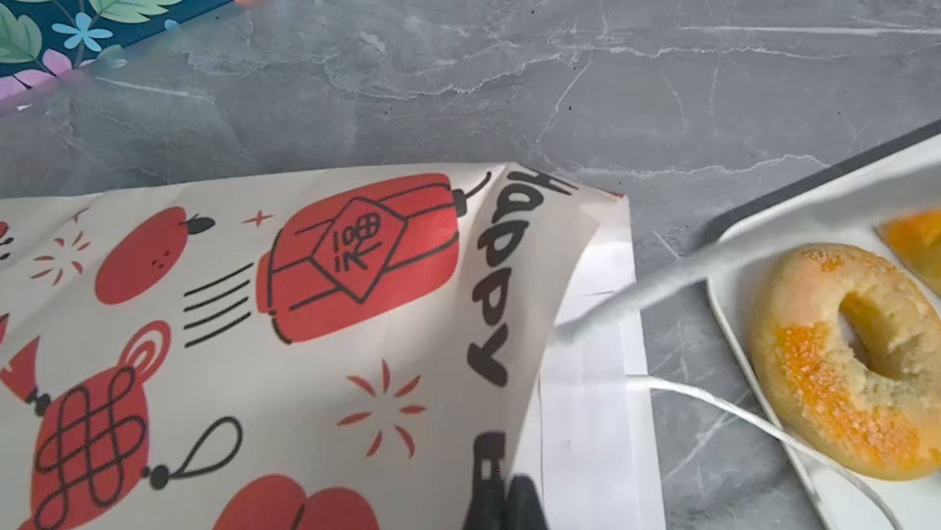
Which side of the doughnut do I nudge, left or right, so it ends up farther from the middle of the image?
Answer:
Left
Is the claim 'the doughnut is not on the left side of the photo' correct?
Answer:
Yes
